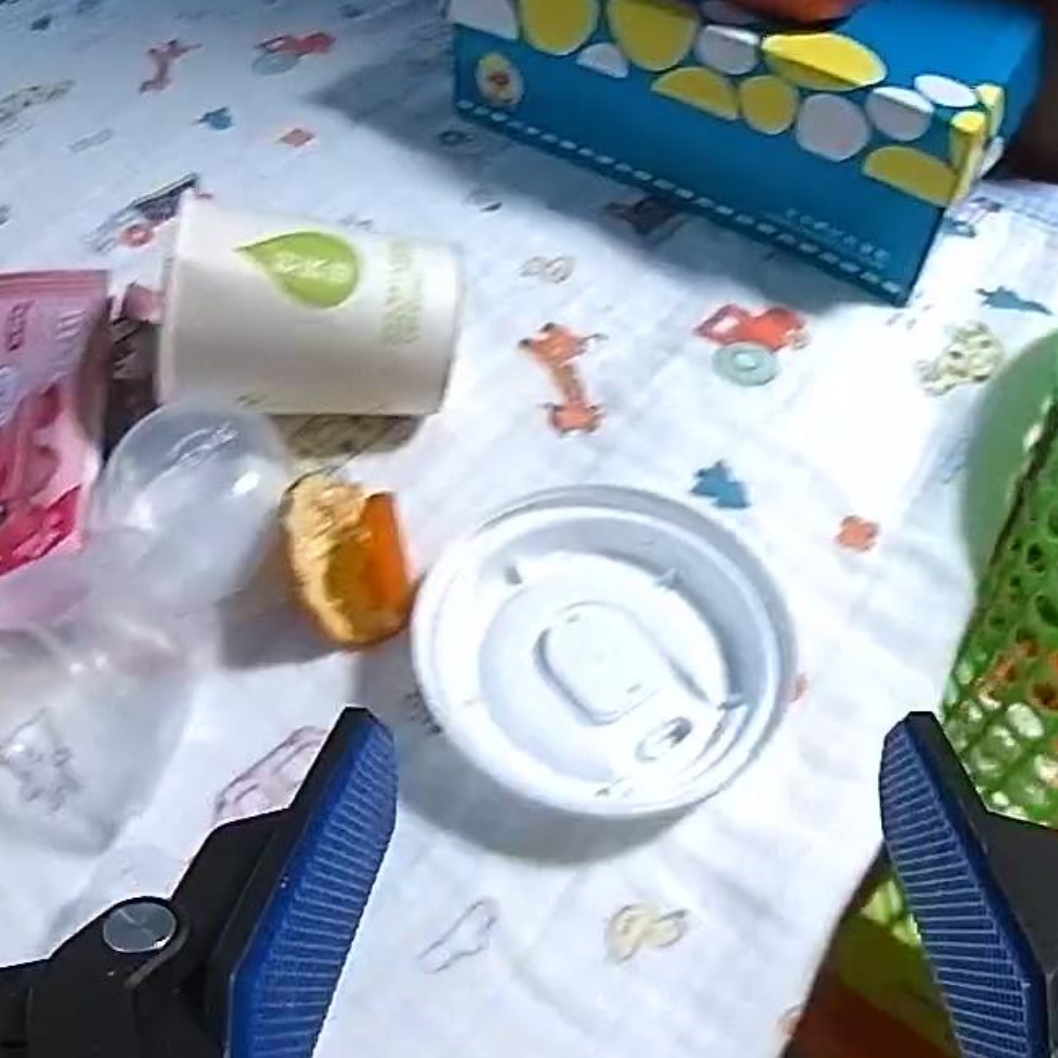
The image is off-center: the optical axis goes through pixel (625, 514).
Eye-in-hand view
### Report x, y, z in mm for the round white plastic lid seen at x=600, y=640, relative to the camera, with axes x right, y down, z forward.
(-10, 43, 262)

